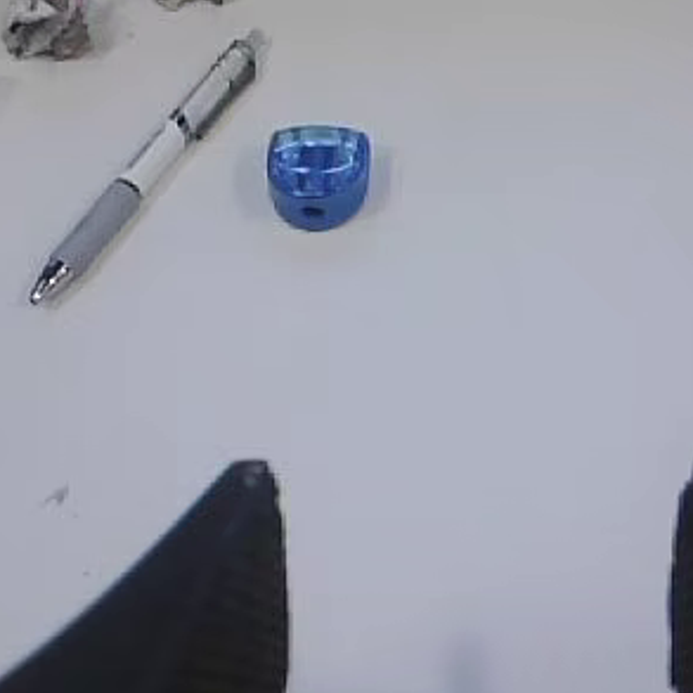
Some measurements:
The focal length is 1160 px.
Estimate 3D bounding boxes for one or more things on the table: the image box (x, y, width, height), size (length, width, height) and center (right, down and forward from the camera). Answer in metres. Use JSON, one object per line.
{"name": "blue plastic container", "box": [267, 125, 104, 107], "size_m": [0.038, 0.037, 0.017], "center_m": [-0.009, -0.062, 0.428]}

